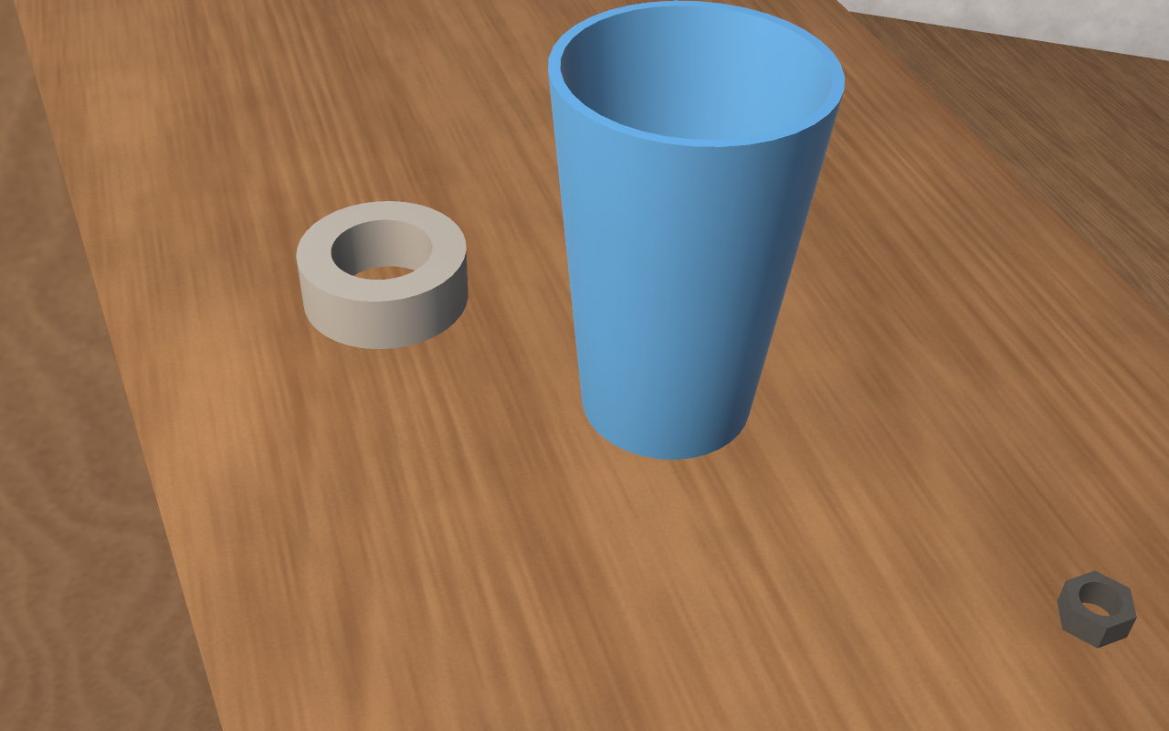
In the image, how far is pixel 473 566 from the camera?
340 mm

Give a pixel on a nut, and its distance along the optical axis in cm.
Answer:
(1100, 597), 33.3 cm

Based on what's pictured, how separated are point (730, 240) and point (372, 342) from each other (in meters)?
0.138

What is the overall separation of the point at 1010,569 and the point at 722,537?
0.251ft

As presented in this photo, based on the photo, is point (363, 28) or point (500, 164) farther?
point (363, 28)

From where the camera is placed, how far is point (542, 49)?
1.811 feet

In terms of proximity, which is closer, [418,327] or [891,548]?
[891,548]

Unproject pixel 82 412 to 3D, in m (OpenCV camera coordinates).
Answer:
(-0.076, 0.007, 0.197)

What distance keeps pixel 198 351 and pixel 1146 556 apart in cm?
28.2

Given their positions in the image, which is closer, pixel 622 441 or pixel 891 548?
pixel 891 548

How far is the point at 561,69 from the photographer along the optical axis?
0.317m

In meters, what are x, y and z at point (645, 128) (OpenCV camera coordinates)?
(0.017, -0.066, 0.360)

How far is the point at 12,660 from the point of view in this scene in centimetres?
22.0

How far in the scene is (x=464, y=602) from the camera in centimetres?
33.1

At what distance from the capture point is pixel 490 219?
0.457 metres

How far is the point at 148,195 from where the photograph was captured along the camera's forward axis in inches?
18.25

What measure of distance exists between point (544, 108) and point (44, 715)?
33.8cm

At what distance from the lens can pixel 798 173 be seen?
30.6cm
